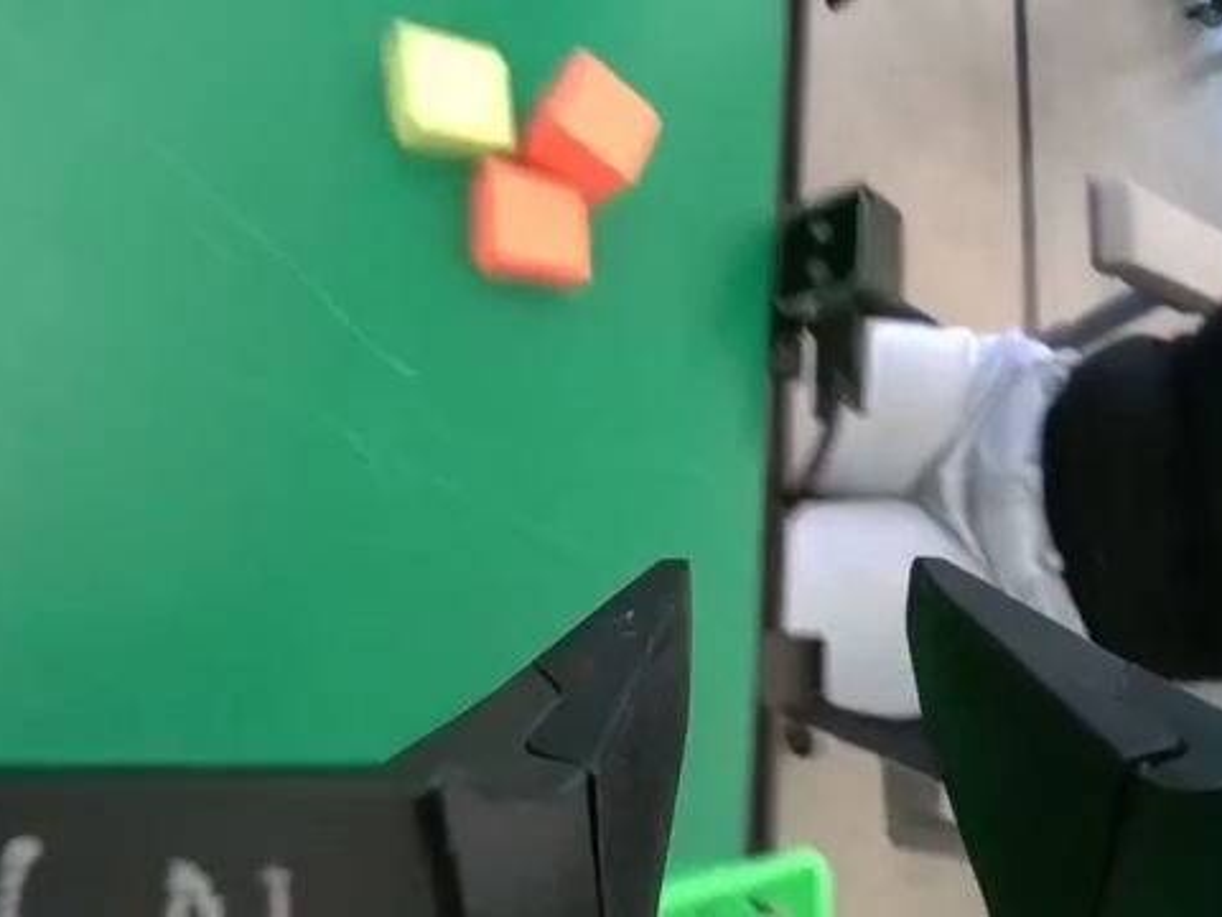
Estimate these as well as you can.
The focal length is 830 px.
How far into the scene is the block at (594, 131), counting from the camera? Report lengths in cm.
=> 24.5 cm
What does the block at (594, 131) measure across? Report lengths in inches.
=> 1.4 in
